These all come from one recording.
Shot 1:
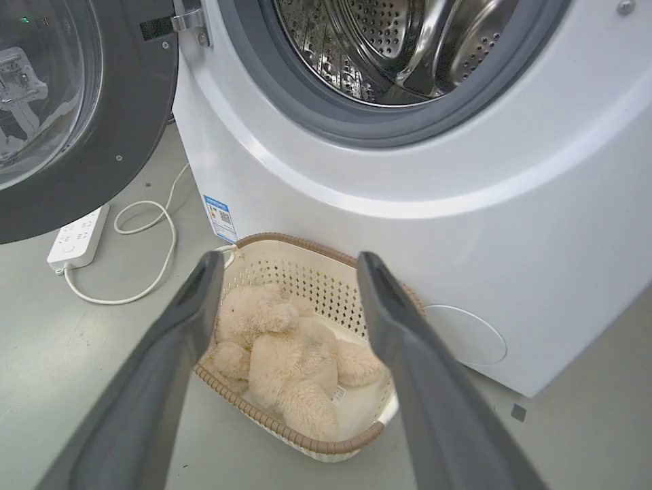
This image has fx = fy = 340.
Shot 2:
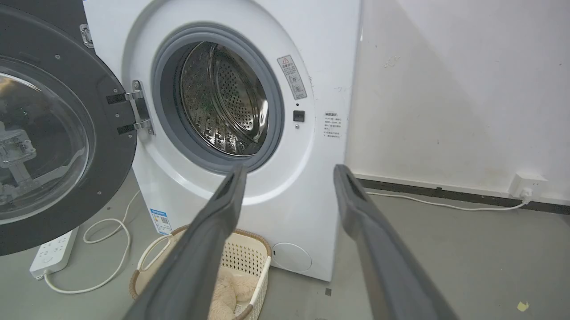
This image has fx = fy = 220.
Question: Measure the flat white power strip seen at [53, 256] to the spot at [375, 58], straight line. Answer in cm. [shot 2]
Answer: 128.6

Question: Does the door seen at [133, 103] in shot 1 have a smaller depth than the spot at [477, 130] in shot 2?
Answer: yes

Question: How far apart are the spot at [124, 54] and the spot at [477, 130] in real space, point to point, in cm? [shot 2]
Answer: 112.2

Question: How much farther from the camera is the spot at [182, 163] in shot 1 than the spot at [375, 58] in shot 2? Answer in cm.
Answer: 20.3

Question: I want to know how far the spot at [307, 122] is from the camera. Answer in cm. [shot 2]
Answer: 42.7

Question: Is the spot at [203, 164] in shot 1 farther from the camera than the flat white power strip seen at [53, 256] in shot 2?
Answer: no

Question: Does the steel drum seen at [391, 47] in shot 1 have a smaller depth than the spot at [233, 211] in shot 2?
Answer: no

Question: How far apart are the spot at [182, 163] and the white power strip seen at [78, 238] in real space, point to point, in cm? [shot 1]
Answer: 39.0

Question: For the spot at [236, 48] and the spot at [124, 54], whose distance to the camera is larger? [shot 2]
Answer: spot at [124, 54]

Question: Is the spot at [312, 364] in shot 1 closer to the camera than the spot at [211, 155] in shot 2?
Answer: yes

